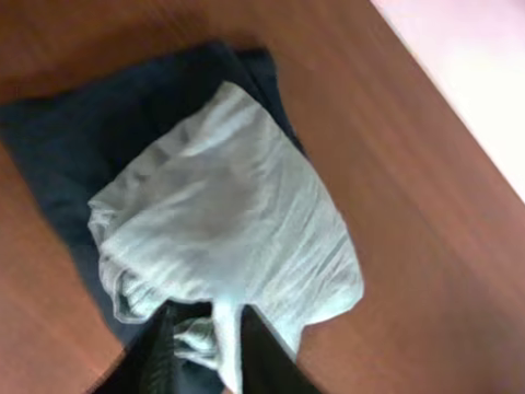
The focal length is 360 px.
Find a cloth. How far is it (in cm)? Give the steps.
Location: (220, 230)
Opposite edges: (132, 322), (314, 173)
Span in pixels = √((314 - 132)² + (322 - 173)²) = 235 px
Physical span ≈ 18.3 cm
Depth = focal length × physical span / span in pixels = 360 × 18.3 / 235 = 28.0 cm
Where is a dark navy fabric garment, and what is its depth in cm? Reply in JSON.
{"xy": [76, 132], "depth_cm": 27.6}
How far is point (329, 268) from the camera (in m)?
0.284
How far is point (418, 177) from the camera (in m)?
0.447
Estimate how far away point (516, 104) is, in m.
0.424
